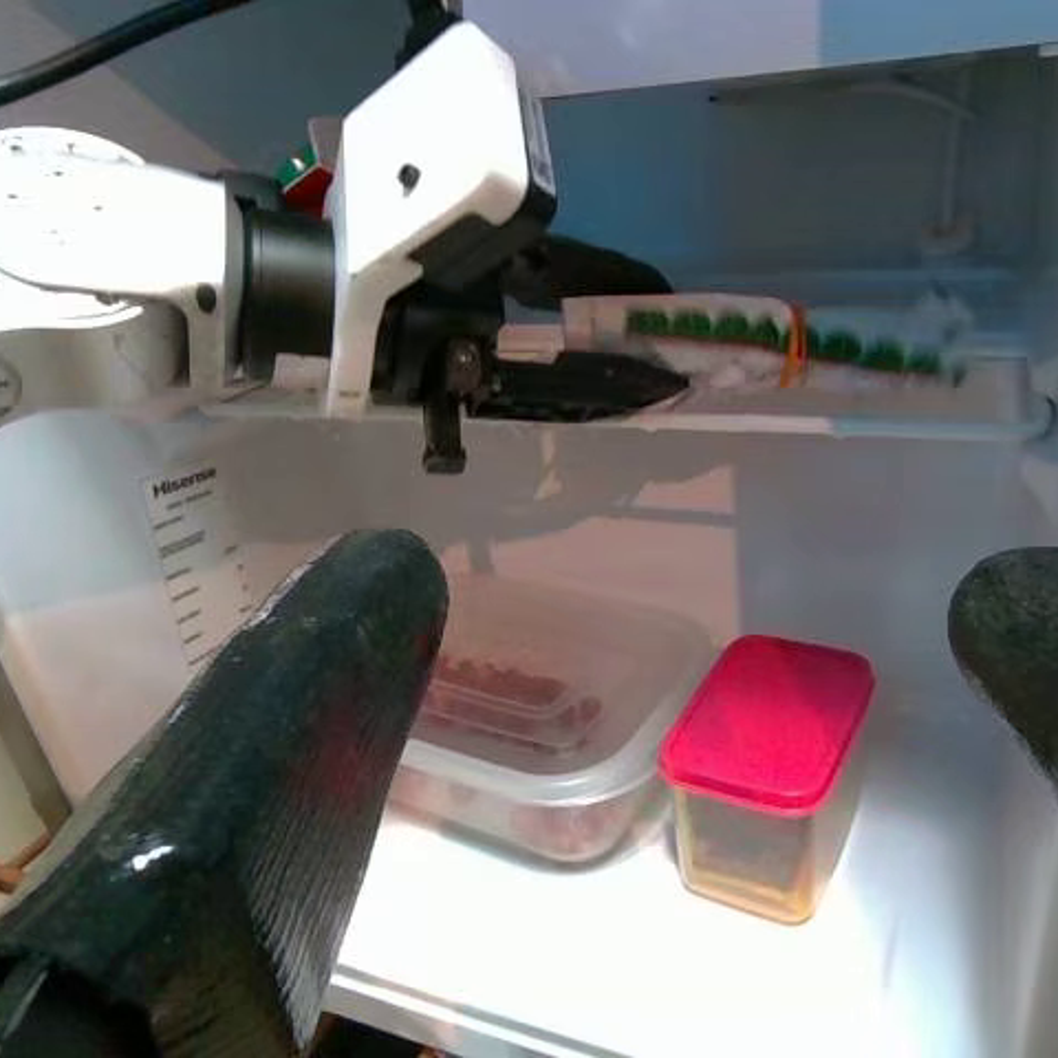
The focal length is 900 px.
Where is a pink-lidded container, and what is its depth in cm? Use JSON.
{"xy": [759, 759], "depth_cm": 30.4}
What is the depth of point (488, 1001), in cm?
31.0
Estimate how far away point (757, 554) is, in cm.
40.7
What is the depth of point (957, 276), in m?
0.434
